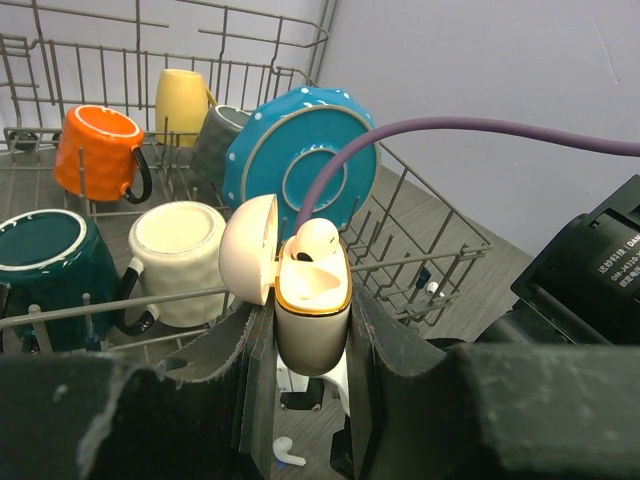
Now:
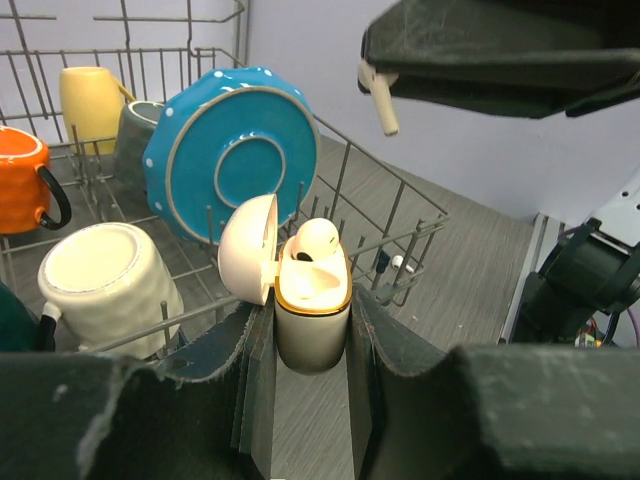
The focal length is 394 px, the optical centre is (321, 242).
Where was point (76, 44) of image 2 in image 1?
[179, 50]
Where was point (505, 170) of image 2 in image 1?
[550, 221]
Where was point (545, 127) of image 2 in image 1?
[595, 185]
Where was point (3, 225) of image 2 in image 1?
[94, 192]
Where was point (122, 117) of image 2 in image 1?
[208, 116]
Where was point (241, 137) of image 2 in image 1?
[312, 148]
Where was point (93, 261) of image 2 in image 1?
[175, 230]
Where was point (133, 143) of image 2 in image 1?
[213, 140]
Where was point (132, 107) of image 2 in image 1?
[218, 109]
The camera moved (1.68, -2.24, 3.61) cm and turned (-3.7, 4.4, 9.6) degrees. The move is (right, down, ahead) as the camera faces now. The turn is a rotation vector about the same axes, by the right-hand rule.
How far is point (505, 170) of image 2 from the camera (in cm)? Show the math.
In image 1: (550, 221)
Lens distortion: small
Corrected for the turn = (550, 221) rotated by (3.7, -4.4, -9.6) degrees = (505, 162)
Disparity in y = 162 - 170 = -8 px, too small to triangulate
Estimated depth ~ 72.4 cm
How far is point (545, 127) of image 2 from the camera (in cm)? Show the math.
In image 1: (595, 185)
Lens distortion: small
Corrected for the turn = (595, 185) rotated by (3.7, -4.4, -9.6) degrees = (541, 121)
Disparity in y = 121 - 127 = -6 px, too small to triangulate
Estimated depth ~ 66.1 cm
